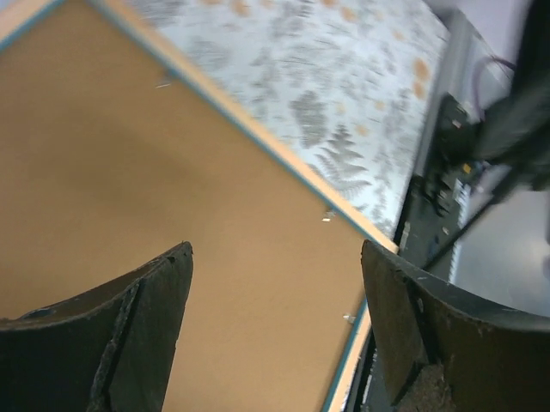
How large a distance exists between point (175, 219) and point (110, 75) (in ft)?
0.433

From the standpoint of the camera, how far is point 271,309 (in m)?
0.333

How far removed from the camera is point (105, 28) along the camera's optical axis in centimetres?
28.2

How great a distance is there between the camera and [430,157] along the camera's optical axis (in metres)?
0.511

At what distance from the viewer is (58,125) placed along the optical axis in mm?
255

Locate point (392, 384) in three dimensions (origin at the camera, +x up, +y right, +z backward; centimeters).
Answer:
(-5.9, 3.7, -11.1)

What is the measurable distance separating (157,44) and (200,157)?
0.346ft

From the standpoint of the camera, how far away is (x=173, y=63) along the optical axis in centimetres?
30.2

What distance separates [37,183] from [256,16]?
0.286 metres

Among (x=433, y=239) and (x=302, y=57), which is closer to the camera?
(x=302, y=57)

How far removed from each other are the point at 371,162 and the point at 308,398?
29.4 cm

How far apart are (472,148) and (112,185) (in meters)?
0.478

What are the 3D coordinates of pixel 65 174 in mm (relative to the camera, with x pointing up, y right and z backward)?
(25, -163, -254)

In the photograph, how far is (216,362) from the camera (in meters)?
0.297

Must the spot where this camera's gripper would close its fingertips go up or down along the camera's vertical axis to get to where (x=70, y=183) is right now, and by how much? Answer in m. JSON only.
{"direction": "up", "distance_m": 0.038}

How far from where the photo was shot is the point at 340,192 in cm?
41.4

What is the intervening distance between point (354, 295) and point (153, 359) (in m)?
0.322

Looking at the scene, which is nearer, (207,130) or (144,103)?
(144,103)

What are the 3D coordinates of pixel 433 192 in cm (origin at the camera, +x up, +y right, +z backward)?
(2.1, 23.0, -50.2)

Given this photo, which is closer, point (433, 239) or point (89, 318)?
point (89, 318)

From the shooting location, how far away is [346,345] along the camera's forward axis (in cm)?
37.7

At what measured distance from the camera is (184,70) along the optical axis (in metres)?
0.307

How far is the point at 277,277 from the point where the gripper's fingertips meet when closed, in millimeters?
199

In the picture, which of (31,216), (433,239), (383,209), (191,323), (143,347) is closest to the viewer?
(143,347)

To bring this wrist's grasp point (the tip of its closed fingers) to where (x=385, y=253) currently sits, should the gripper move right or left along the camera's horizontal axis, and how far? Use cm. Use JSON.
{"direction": "right", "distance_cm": 4.1}

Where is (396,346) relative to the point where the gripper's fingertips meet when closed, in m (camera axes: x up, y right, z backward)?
(-0.025, 0.039, 0.043)

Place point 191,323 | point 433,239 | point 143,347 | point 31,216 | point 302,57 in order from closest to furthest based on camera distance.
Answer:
point 143,347 → point 31,216 → point 191,323 → point 302,57 → point 433,239
